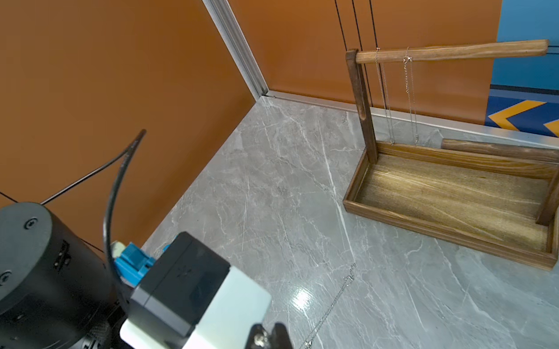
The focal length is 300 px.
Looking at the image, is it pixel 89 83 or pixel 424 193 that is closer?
pixel 424 193

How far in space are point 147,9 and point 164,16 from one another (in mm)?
43

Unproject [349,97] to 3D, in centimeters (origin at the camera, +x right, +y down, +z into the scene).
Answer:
(18.4, -19.0, 79.5)

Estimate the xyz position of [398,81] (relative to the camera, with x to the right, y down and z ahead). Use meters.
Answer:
(0.260, -0.193, 0.670)

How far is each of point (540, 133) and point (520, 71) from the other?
136 millimetres

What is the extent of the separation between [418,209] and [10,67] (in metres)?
0.781

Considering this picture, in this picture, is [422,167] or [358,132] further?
[358,132]

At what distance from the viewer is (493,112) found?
1.956 ft

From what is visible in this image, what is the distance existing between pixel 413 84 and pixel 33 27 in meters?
0.756

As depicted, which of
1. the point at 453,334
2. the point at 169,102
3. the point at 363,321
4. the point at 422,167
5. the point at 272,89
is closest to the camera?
the point at 453,334

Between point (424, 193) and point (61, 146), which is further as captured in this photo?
point (61, 146)

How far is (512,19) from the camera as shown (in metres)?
0.461

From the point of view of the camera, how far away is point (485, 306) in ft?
1.441

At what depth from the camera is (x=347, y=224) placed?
588mm

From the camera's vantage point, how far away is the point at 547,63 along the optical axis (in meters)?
0.480

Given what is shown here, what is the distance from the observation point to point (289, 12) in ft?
2.283

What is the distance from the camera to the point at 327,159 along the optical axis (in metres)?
0.700

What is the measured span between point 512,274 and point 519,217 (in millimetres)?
89

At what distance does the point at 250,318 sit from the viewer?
0.115 m

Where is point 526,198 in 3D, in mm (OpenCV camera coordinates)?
(395, 35, 497)

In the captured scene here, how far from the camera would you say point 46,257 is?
0.143 metres

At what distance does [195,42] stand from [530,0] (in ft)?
2.233

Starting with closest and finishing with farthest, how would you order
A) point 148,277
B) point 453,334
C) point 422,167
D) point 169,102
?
point 148,277 < point 453,334 < point 422,167 < point 169,102
